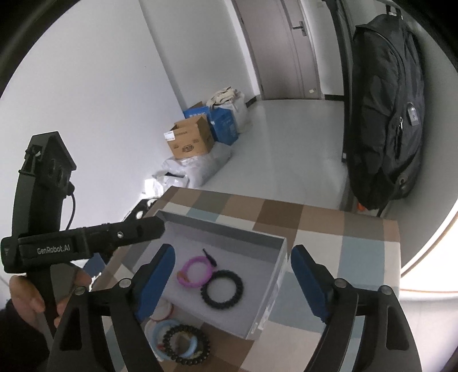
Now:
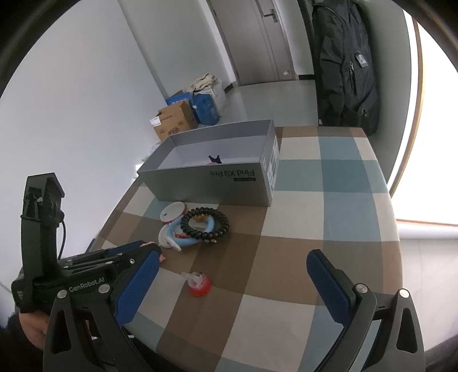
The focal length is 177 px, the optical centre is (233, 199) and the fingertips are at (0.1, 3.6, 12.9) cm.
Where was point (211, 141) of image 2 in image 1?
[211, 233]
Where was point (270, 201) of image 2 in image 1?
[260, 335]
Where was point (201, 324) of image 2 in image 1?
out of view
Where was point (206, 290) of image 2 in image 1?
out of view
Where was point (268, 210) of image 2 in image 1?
[255, 342]
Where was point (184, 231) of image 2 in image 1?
[164, 347]
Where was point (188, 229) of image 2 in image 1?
[167, 348]
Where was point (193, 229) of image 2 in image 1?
[171, 350]
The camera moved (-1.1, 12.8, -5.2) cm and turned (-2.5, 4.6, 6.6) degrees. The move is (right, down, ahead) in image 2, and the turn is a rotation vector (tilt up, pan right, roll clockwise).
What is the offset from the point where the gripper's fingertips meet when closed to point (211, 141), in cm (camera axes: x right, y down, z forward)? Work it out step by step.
Same point in image 1: (211, 233)
Lens distortion: small
With the camera's turn undone = (211, 233) rotated by (2.5, -4.6, -6.6) degrees = (200, 229)
Disparity in y = 229 − 141 = 88 px
Pixels from centre = 229 − 199 = 30 px
Depth = (focal length × move down − pixels from centre × move ahead) ÷ disparity = (177 × 12.8 − 30 × (-5.2)) ÷ 88 = (2265.6 − (-156)) ÷ 88 = 2421.6 ÷ 88 = 27.5 cm
Right of the camera ≈ -3.6 cm
Down from the camera ≈ -9.5 cm
Offset = (right, down, depth) − fingertips = (-3.6, -9.5, 27.5) − (0.1, 3.6, 12.9) = (-3.7, -13.1, 14.6) cm
Is that point where the fingertips would close? no
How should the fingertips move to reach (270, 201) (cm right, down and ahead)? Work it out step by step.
Same point in image 1: (260, 335)
Lens distortion: too large to triangulate
Estimated depth ≈ 19.9 cm
Right of the camera = (x − centre x) × depth ÷ focal length = (270 − 233) × 19.9 ÷ 177 = 4.2 cm
Down from the camera = (y − centre y) × depth ÷ focal length = (201 − 199) × 19.9 ÷ 177 = 0.2 cm
Offset = (right, down, depth) − fingertips = (4.2, 0.2, 19.9) − (0.1, 3.6, 12.9) = (4.1, -3.4, 7.0) cm
Is that point where the fingertips would close? no
